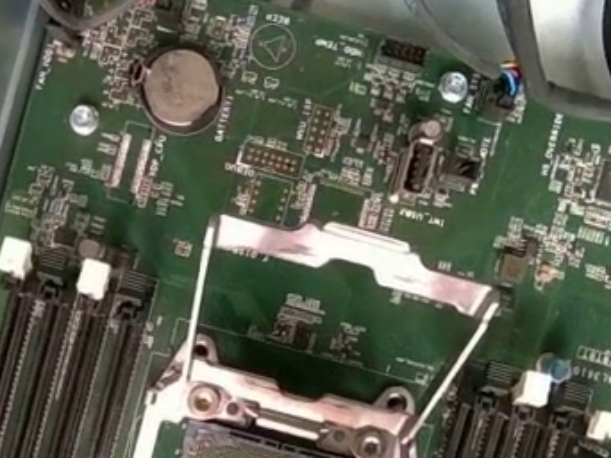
(1) In three-dimensional space, how far apart are the surface at <340, 330> and the surface at <290, 457>?
Solution: 3.7 centimeters.
(2) Q: distance between the surface at <318, 20> and the surface at <572, 165>?
Solution: 8.1 centimeters.
(3) Camera distance of the surface at <340, 330>?
Solution: 19.3 centimeters.
